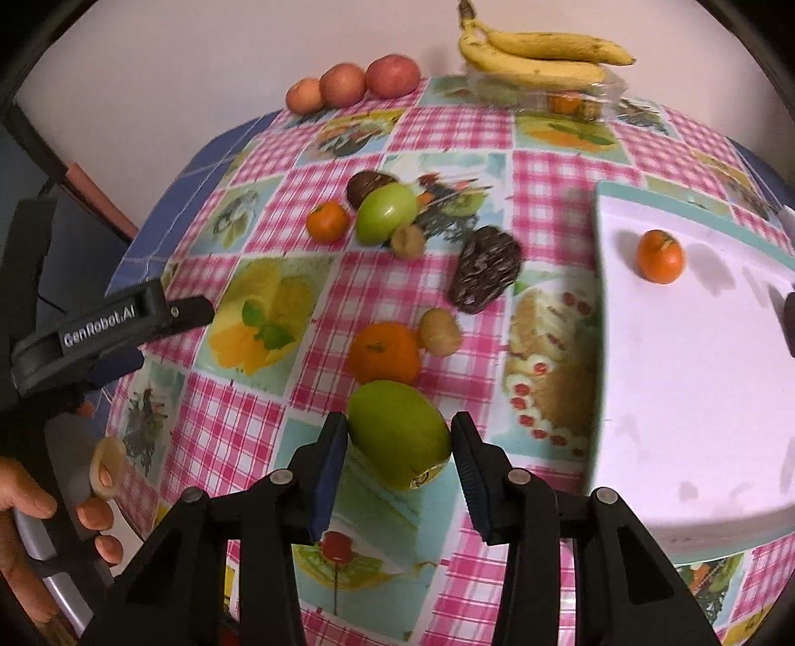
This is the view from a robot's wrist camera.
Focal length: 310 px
[request] Does the small brown fruit seen at <438, 332> measure less than 0.39 in from side to side?
[A] Yes
[B] No
[reply] B
[request] Compute the depth of the green fruit seen at <399, 434> in camera coordinates.
[A] 2.0 in
[B] 0.9 in
[C] 4.3 in
[reply] C
[request] Between the dark round fruit seen at <365, 187> and the dark wrinkled fruit seen at <486, 269>, which is at greater depth?
[A] the dark wrinkled fruit
[B] the dark round fruit
[reply] B
[request] Which has the lower depth value, the small brown fruit seen at <438, 332> or the checked tablecloth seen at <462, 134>?
[A] the small brown fruit
[B] the checked tablecloth
[reply] A
